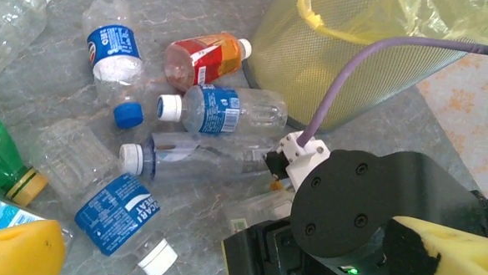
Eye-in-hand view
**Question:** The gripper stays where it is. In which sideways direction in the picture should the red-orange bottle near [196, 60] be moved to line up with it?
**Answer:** Right.

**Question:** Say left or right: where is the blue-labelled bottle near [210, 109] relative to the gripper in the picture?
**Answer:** Left.

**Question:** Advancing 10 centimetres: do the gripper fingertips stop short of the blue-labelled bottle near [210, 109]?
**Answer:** Yes.

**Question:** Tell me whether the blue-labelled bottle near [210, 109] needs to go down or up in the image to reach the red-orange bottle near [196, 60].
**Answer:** Up.

